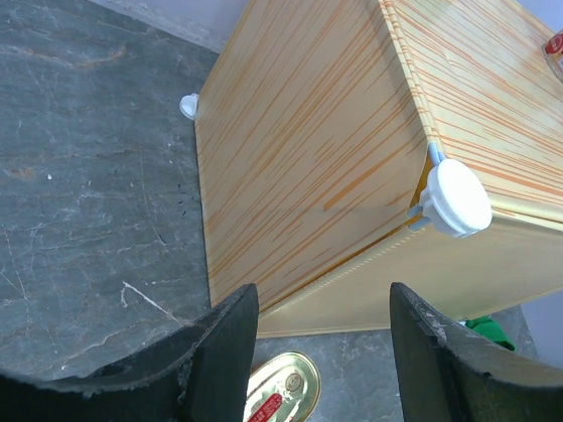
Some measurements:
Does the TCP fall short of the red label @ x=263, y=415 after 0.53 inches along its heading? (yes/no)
yes
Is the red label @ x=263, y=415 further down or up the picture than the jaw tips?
down
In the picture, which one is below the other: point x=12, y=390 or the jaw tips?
point x=12, y=390
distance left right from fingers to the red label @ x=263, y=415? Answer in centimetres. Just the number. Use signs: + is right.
-5.7
